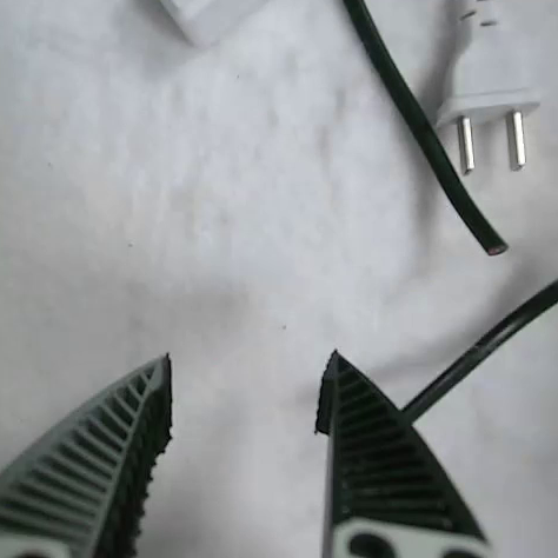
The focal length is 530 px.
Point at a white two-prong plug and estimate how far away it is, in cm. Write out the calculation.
Position in the image: (487, 90)
Edges: (447, 79), (532, 91)
Apparent span = sqrt((532 - 447)^2 + (91 - 79)^2) = 86 px
Real span: about 2.1 cm
Distance = focal length * real span / apparent span = 530 * 2.1 / 86 = 12.9 cm
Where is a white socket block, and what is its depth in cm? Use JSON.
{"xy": [205, 15], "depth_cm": 14.3}
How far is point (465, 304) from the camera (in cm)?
14.4
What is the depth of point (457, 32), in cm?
14.0
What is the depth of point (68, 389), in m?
0.16
